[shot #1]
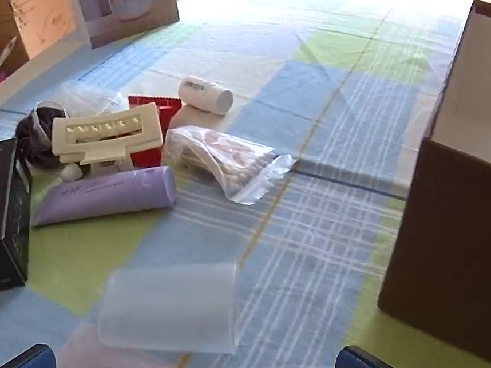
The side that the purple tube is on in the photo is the left.
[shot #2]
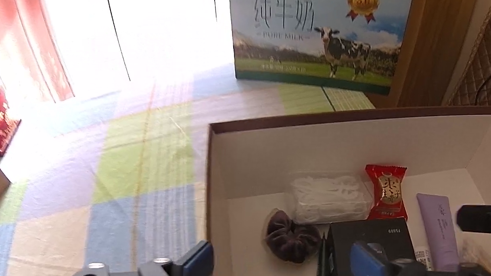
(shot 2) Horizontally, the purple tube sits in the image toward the right.
